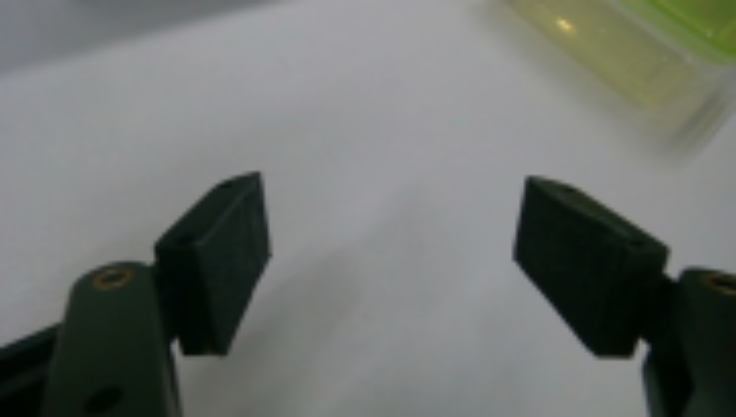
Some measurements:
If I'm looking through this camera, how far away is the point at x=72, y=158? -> Somewhere near 14.2 centimeters.
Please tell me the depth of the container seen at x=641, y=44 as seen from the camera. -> That's 27.6 centimeters.
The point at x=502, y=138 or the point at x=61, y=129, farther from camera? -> The point at x=502, y=138 is the more distant one.
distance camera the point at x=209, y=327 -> It's 7.5 centimeters away.
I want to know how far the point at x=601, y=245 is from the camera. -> Maybe 7.9 centimeters.
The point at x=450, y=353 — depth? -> 13.5 centimeters, roughly.
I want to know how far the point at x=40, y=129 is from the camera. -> Close to 14.5 centimeters.
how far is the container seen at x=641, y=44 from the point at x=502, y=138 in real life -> I get 17.5 centimeters.
